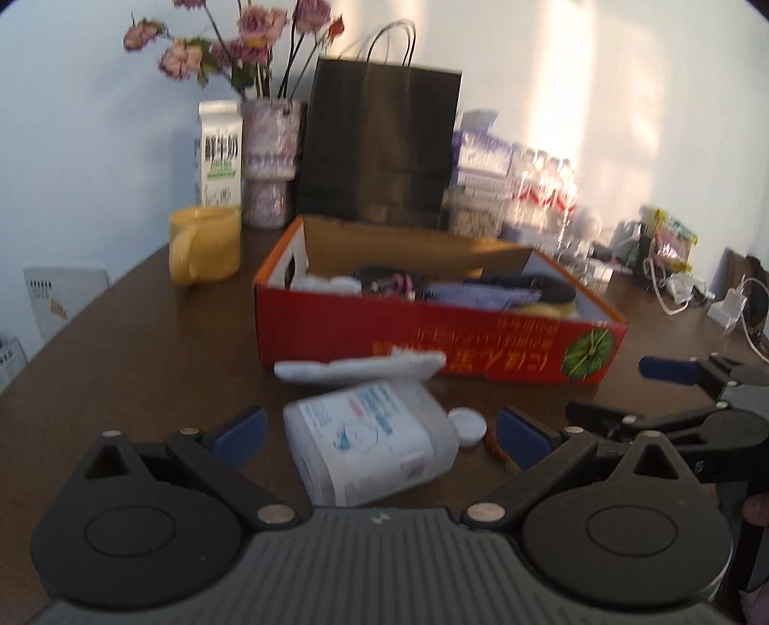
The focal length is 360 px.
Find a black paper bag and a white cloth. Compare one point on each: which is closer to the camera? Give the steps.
Black paper bag: at (380, 144), depth ~ 57.0 cm
White cloth: at (361, 368), depth ~ 21.0 cm
Compare the depths: 21.0 < 57.0
Answer: white cloth
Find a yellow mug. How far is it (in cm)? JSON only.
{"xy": [204, 245], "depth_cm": 38.0}
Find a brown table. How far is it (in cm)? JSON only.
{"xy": [144, 366], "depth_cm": 25.8}
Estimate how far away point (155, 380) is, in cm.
24.6
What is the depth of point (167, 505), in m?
0.054
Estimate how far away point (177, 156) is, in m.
0.637
